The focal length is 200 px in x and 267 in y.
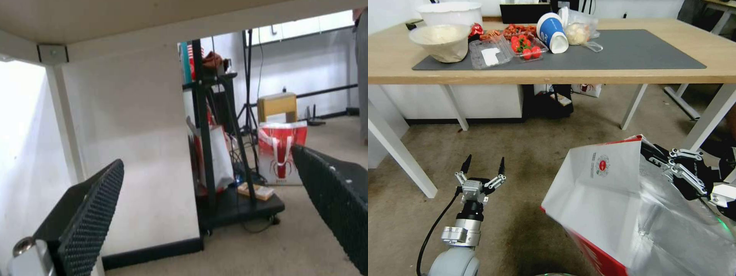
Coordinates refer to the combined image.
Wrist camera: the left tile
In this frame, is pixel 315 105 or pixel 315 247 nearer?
pixel 315 247

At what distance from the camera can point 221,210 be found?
0.999 meters

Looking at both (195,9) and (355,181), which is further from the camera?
(195,9)

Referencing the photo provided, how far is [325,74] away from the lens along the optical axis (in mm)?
2861

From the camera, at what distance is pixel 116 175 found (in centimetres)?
10.6

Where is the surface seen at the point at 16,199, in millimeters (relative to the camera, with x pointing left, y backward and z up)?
(702, -858, -193)

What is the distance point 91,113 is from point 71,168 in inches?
6.90

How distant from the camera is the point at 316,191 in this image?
95 mm

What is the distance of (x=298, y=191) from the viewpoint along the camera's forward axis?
3.924ft

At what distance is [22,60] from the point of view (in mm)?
569

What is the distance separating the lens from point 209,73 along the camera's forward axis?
37.77 inches

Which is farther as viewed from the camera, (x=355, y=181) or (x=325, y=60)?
(x=325, y=60)

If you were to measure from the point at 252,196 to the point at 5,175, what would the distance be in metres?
1.101

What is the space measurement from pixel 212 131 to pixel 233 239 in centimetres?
41.2

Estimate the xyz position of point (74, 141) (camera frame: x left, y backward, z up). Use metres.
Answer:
(0.397, -0.748, -0.009)

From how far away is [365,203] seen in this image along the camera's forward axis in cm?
6.8

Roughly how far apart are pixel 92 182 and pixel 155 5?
0.503 metres
